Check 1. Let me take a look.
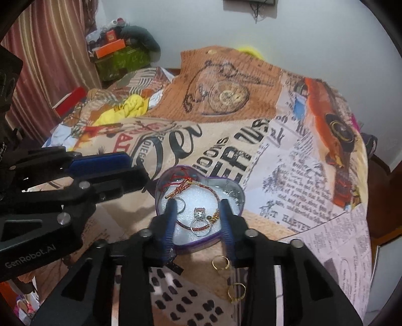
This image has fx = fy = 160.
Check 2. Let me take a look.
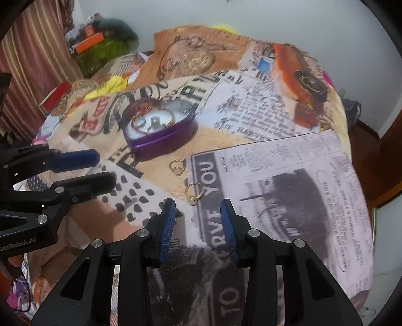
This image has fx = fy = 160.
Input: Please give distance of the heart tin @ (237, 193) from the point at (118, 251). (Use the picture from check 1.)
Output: 14.0cm
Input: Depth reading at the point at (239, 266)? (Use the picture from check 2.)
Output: 6.5cm
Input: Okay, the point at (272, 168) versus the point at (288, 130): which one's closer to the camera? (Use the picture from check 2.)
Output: The point at (272, 168)
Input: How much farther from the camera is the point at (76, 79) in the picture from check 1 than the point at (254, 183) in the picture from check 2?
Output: 92.6cm
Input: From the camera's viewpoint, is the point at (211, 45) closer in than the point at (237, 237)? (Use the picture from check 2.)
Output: No
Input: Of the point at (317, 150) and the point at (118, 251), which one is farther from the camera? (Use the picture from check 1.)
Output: The point at (317, 150)
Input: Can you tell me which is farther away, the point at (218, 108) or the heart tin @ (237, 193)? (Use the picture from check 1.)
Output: The point at (218, 108)
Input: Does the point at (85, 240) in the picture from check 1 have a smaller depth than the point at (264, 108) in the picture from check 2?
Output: Yes
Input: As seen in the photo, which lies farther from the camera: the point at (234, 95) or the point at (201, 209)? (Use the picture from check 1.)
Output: The point at (234, 95)
